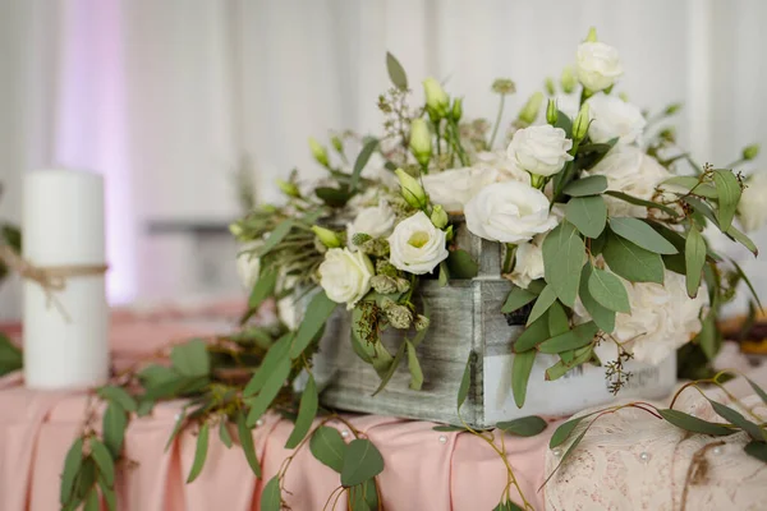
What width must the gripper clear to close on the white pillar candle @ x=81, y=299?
6.3 cm.
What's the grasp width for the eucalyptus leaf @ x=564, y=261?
2.4 cm.
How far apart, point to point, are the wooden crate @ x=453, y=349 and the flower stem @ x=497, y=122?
18.5 cm.
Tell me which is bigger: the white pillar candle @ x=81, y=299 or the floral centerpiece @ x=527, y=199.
The floral centerpiece.
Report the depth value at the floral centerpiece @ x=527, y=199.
71.2 cm.
